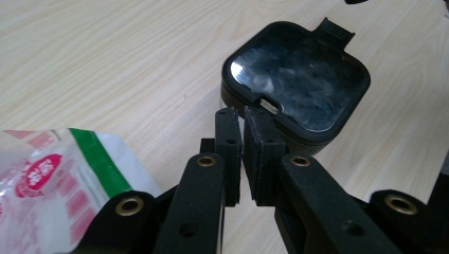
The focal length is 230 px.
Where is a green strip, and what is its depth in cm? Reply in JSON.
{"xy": [115, 185], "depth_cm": 11.9}
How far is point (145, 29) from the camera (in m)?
0.265
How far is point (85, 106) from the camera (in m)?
0.211
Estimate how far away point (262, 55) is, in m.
0.138
